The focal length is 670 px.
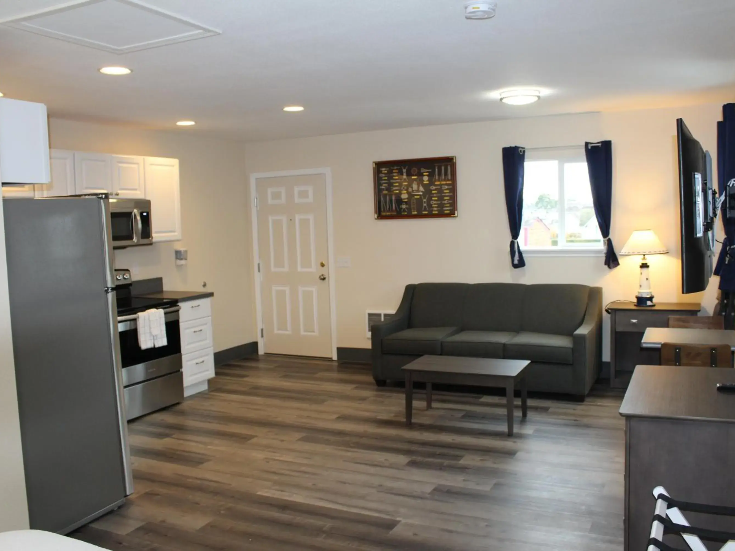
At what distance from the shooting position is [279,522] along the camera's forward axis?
3.50 metres

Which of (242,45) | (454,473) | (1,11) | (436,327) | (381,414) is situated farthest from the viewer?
(436,327)

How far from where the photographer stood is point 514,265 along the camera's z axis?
6.36 meters

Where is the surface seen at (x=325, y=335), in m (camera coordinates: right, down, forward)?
(-0.47, 0.67, 7.45)

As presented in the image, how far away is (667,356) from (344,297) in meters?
3.98

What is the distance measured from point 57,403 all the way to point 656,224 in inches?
194

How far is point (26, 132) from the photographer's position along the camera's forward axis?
10.6 feet

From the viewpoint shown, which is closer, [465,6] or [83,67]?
[465,6]

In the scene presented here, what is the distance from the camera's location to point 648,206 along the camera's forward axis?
19.4 ft

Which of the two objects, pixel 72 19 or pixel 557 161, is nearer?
pixel 72 19

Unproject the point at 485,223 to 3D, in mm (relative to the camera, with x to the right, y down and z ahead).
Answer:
(1160, -509, 6567)

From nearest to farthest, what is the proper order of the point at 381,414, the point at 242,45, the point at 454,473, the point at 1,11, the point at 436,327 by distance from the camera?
1. the point at 1,11
2. the point at 242,45
3. the point at 454,473
4. the point at 381,414
5. the point at 436,327

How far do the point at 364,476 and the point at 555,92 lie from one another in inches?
121

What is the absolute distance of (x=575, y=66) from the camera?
161 inches

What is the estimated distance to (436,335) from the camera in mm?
6031

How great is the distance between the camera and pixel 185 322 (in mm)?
5887

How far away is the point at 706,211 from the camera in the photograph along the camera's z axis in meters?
3.19

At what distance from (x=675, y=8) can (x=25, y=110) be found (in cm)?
305

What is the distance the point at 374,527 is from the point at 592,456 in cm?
163

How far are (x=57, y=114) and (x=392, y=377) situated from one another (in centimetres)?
355

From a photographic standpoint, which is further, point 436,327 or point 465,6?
point 436,327

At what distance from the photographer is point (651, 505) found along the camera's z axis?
258 centimetres

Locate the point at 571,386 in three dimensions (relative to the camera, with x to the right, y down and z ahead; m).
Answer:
(1.65, 0.90, 5.42)
